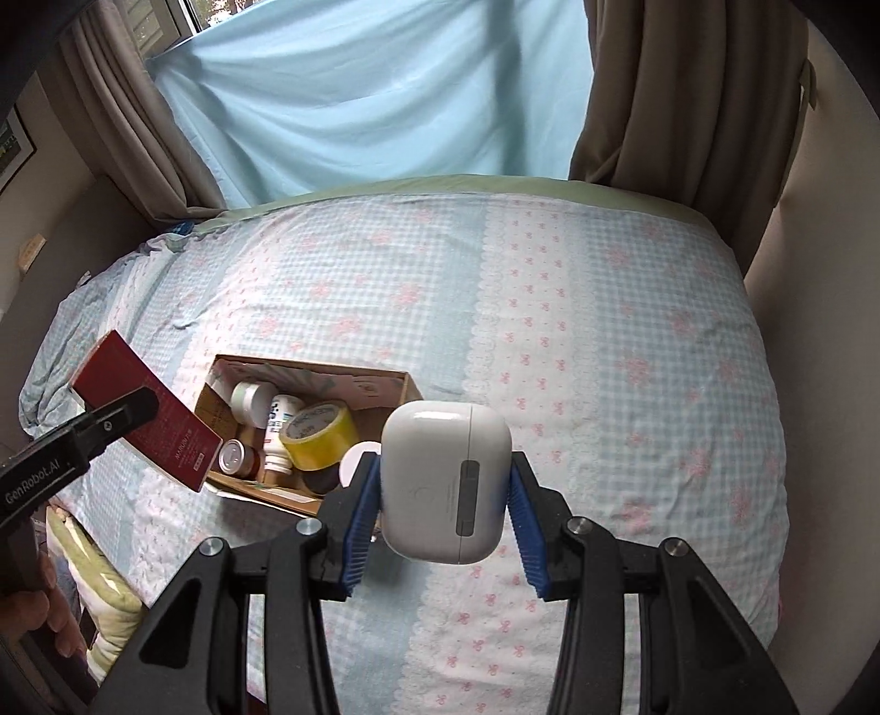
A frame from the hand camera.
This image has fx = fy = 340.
The cardboard box seen at column 371, row 393 needs to end up where the white earbud case seen at column 444, row 472 is; how far left/right, up/down and forward/back should it go by the camera's axes? Give it in inches. Positive means right and up and forward.
Answer:
[+3.4, -0.4, -12.0]
Is the white earbud case seen at column 444, row 472 thinner than 3 inches across?
Answer:
Yep
